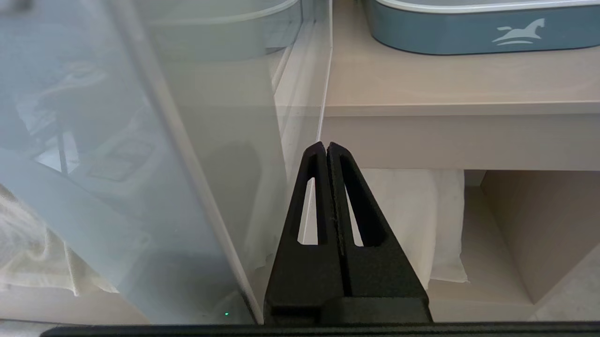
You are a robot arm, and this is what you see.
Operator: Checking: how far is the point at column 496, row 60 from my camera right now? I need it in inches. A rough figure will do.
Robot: 15 in
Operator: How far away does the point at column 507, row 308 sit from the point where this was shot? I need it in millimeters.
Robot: 654 mm
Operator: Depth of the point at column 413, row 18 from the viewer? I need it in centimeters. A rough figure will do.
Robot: 39 cm
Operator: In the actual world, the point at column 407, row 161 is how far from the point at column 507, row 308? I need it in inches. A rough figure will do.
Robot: 20 in
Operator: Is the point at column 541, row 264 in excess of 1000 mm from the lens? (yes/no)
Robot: no
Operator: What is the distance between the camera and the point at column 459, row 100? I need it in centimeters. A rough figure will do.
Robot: 33 cm
